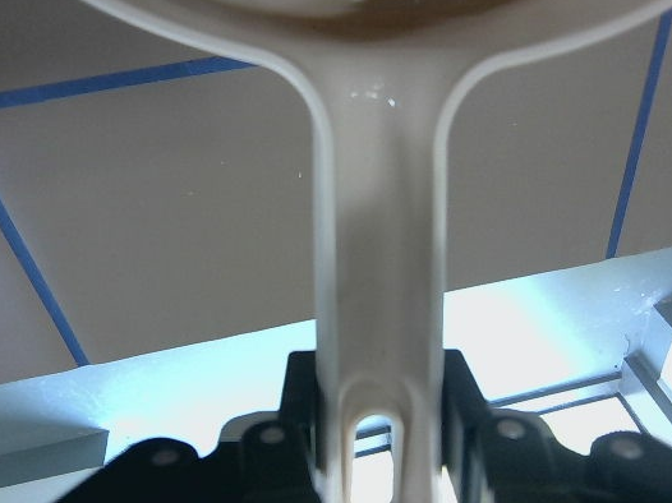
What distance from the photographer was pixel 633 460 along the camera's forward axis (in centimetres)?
10.1

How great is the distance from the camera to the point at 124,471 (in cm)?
10.0

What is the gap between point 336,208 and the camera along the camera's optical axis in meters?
0.140

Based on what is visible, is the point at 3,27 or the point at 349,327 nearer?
the point at 349,327

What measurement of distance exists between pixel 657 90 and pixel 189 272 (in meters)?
0.379

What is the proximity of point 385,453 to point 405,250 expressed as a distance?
0.188 feet

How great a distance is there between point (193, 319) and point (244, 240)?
0.088 m

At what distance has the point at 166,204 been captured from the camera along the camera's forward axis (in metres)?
0.425

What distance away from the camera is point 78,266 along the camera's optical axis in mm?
442

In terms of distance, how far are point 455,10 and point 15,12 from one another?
0.892 ft

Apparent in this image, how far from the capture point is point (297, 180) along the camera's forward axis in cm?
43.3

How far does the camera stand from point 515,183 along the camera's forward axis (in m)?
0.470

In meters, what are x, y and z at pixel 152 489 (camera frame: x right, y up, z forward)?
(-0.030, -0.038, 0.097)

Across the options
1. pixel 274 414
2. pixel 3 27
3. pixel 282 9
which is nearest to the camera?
pixel 274 414

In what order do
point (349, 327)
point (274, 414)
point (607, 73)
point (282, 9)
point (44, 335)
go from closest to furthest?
point (274, 414) < point (349, 327) < point (282, 9) < point (607, 73) < point (44, 335)

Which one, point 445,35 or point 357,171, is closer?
point 357,171

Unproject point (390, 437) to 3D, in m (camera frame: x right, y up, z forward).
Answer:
(0.014, -0.048, 0.157)

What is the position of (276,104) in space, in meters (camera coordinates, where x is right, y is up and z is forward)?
(-0.039, 0.098, 0.395)

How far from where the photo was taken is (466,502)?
125mm

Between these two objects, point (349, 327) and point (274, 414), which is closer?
point (274, 414)

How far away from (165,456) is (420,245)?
7.2 centimetres

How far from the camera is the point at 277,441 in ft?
0.359

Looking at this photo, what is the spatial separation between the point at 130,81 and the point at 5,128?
85 millimetres
